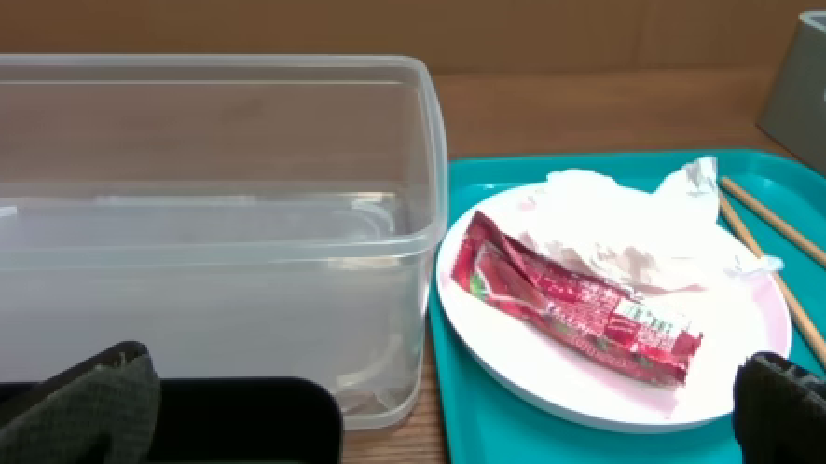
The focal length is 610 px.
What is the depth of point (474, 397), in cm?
28.9
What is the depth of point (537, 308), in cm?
31.2
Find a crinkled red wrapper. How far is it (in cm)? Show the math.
Pixel: (636, 336)
Opposite edges: (461, 248), (689, 364)
Apparent span = sqrt((689 - 461)^2 + (364 - 248)^2) = 256 px
Actual span: about 12.9 cm
Depth = focal length * actual span / apparent span = 610 * 12.9 / 256 = 30.7 cm
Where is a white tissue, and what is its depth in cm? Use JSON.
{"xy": [640, 237], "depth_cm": 36.0}
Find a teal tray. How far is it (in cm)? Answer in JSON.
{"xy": [524, 451], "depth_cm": 26.7}
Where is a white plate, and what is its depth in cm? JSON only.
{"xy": [552, 377], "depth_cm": 29.6}
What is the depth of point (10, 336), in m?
0.227
